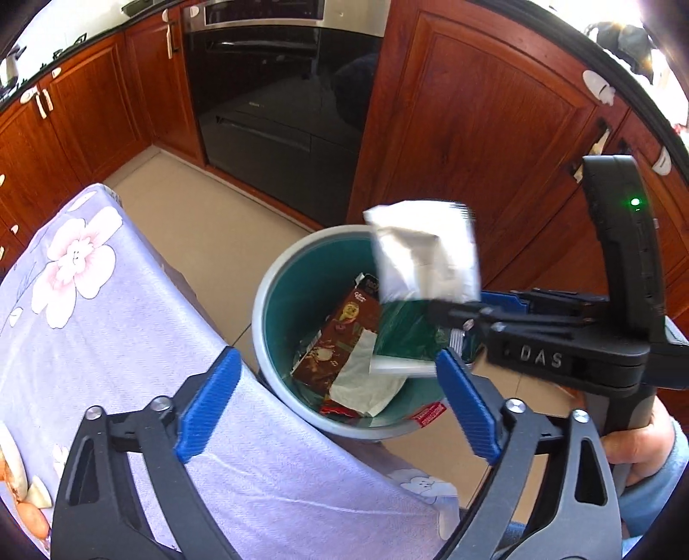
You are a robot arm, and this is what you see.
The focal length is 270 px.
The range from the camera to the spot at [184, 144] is 80.4 centimeters.
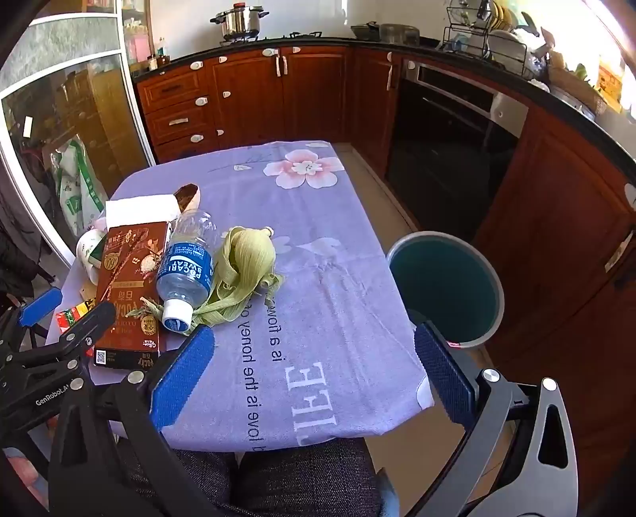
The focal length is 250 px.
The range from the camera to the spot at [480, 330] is 34.4 centimeters.
